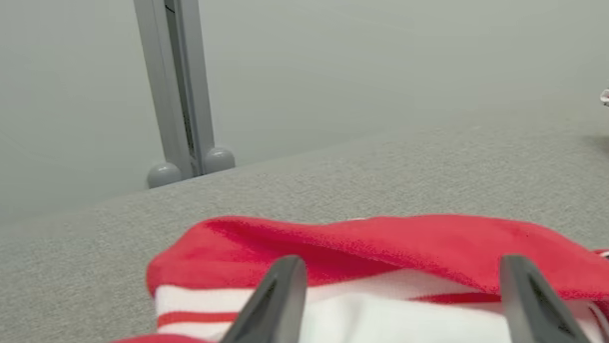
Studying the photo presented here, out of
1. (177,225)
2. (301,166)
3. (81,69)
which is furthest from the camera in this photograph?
(81,69)

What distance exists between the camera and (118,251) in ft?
0.947

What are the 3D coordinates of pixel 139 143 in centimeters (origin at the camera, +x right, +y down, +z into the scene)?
(-18.9, -2.9, 63.7)

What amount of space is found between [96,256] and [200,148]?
1.330ft

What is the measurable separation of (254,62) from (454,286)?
573mm

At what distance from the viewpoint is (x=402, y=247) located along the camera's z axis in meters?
0.140

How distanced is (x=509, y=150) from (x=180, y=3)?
0.401m

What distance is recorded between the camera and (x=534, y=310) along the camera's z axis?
7.7cm

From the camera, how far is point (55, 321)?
9.36 inches

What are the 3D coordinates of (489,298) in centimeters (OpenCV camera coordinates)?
(5.2, 3.6, 13.0)

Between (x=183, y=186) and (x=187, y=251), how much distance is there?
21.4 cm

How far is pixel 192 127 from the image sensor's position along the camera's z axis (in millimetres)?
670

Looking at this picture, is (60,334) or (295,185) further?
(295,185)

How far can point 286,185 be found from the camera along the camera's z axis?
36.0 cm

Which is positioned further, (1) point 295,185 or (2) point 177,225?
(1) point 295,185

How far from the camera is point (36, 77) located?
56.0cm

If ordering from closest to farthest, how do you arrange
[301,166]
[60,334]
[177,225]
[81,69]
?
[60,334] < [177,225] < [301,166] < [81,69]

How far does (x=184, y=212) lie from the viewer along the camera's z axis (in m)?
0.329

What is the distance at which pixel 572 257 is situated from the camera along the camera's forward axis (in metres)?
0.133

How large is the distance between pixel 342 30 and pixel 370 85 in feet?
0.328

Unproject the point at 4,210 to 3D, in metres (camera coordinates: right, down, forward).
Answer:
(-0.314, 0.045, 0.591)

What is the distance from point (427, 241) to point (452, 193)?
20.1cm

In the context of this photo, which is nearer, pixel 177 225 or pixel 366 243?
pixel 366 243
